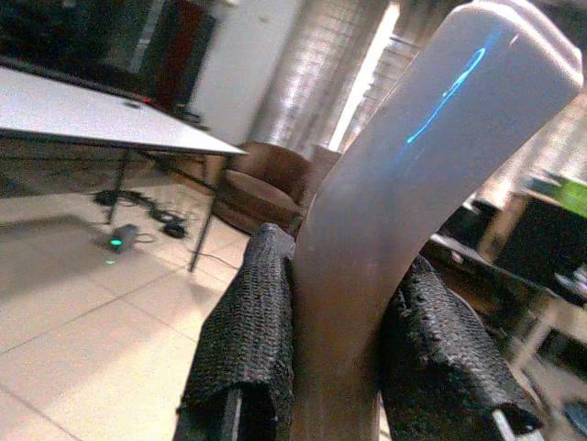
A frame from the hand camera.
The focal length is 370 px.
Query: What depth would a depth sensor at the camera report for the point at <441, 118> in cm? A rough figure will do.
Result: 6 cm.
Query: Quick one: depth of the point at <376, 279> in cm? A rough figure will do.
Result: 7 cm.
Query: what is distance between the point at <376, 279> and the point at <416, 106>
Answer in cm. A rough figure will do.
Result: 3 cm.
